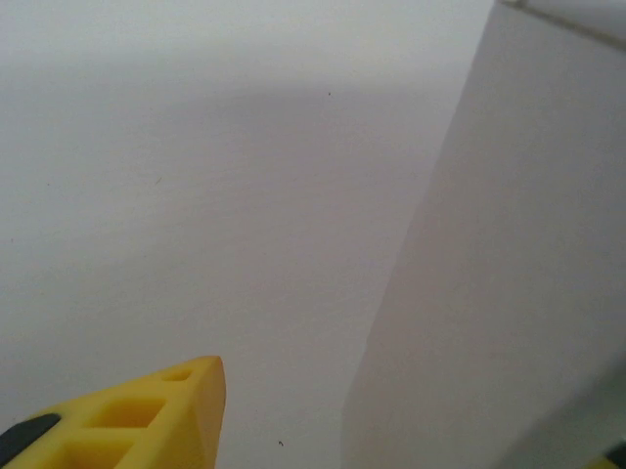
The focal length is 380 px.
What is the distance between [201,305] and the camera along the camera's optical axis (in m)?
0.144

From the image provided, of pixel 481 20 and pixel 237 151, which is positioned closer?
pixel 237 151

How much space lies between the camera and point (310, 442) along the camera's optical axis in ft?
0.455

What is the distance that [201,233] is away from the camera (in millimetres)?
153

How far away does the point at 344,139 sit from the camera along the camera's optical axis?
186 mm

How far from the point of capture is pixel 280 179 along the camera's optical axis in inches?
6.69

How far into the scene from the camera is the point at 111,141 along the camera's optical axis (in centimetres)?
15.5

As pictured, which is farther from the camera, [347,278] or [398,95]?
[398,95]

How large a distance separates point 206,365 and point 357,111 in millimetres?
150

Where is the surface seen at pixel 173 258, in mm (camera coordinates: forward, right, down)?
(147, -52, 9)

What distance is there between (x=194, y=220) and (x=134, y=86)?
6.7 cm

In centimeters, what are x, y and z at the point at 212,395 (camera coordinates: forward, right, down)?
(8.0, -2.0, 3.4)

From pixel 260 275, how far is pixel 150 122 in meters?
0.080

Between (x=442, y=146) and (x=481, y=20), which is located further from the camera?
(x=481, y=20)

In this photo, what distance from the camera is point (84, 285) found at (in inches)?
5.34

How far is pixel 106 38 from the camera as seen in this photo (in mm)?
170

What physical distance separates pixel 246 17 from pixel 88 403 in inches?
7.51
